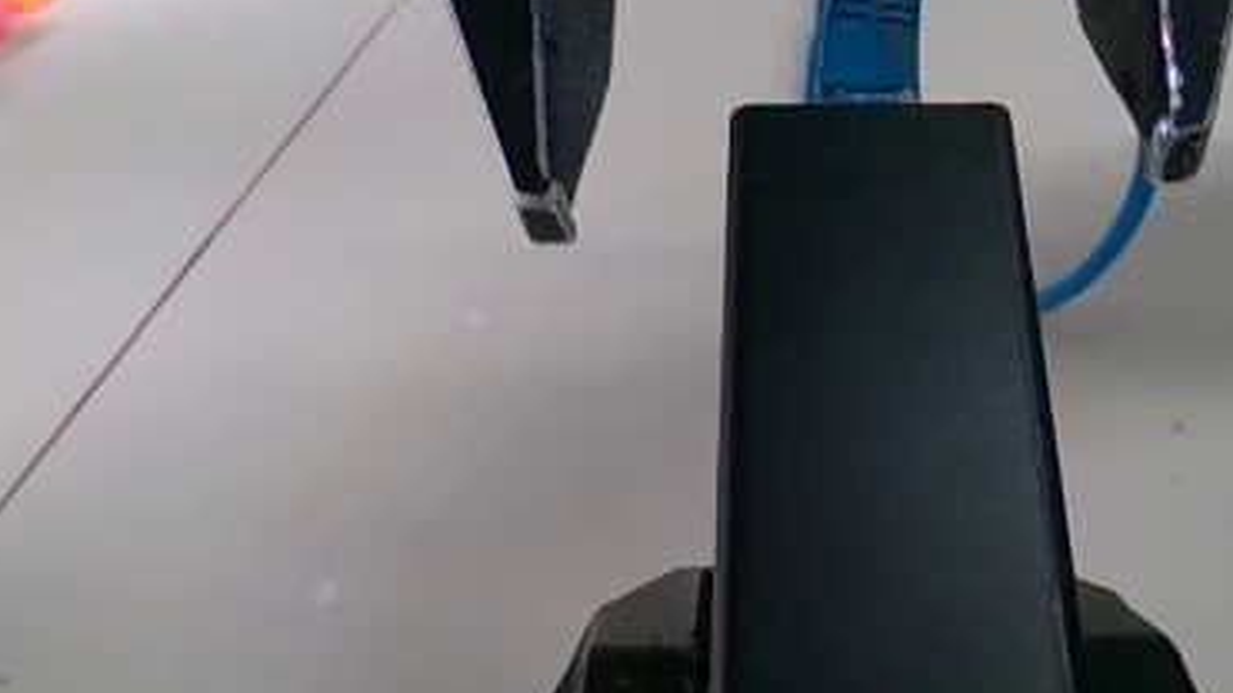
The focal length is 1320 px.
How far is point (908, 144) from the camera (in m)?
0.086
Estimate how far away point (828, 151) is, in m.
0.086
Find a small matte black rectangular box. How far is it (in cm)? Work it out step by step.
Position in the image: (898, 628)
Opposite edges: (718, 546), (1068, 546)
Size in pixels = 1068 − 718 = 350 px
Real size ≈ 1.9 cm
Distance = focal length × real size ÷ size in pixels = 1320 × 1.9 ÷ 350 = 7.2 cm
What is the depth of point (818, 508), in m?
0.071
